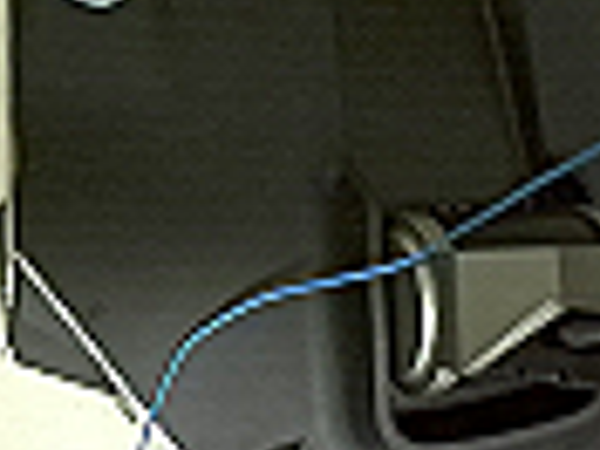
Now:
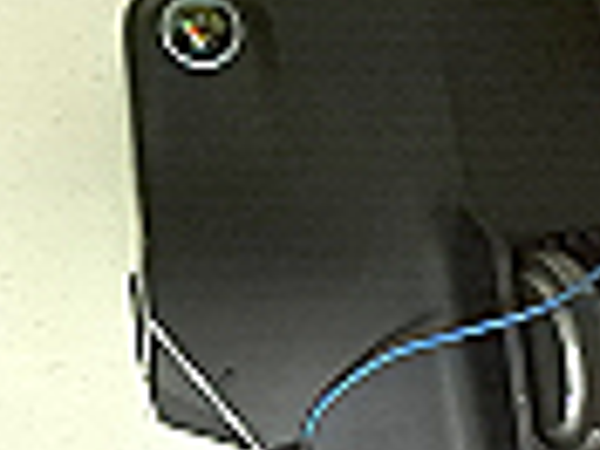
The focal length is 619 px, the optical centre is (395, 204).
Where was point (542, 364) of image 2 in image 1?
[400, 313]
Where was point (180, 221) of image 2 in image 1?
[56, 155]
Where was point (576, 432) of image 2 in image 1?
[425, 372]
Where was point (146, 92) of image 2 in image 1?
[28, 14]
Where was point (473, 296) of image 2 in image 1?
[345, 249]
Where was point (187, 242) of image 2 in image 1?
[62, 177]
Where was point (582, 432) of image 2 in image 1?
[432, 371]
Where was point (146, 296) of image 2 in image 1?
[12, 226]
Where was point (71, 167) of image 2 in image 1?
out of view
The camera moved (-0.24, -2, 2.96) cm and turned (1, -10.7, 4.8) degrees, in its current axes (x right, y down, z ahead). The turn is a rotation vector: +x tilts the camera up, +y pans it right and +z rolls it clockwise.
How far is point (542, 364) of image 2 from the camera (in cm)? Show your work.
Match in image 1: (400, 313)
Lens distortion: small
Without the rotation = (400, 313) rotated by (-1, 10.7, -4.8) degrees = (527, 321)
Shift in y = 321 - 364 = -43 px
Pixels from centre = 321 - 204 = 117 px
Depth = (focal length · move down - pixels from centre · move ahead) / shift = (619 · (-2) - 117 · 2.96) / (-43) = (-1238 - 346.32) / (-43) = -1584.32 / (-43) = 36.8 cm
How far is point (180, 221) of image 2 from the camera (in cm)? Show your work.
Match in image 1: (56, 155)
Lens distortion: small
Without the rotation = (56, 155) rotated by (-1, 10.7, -4.8) degrees = (192, 191)
Shift in y = 191 - 221 = -30 px
Pixels from centre = 191 - 204 = -13 px
Depth = (focal length · move down - pixels from centre · move ahead) / shift = (619 · (-2) - (-13) · 2.96) / (-30) = (-1238 - (-38.48)) / (-30) = -1199.52 / (-30) = 40.0 cm
